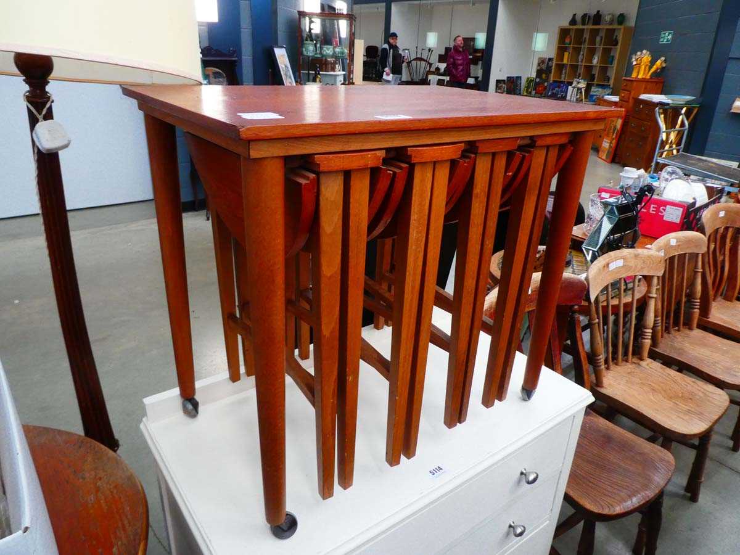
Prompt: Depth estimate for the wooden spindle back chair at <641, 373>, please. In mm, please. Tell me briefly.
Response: 1953mm or so.

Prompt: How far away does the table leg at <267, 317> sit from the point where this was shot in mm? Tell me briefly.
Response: 810mm.

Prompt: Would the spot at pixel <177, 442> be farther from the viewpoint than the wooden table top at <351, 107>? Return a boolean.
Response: True

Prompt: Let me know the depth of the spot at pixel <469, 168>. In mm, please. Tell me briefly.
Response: Depth: 908mm.

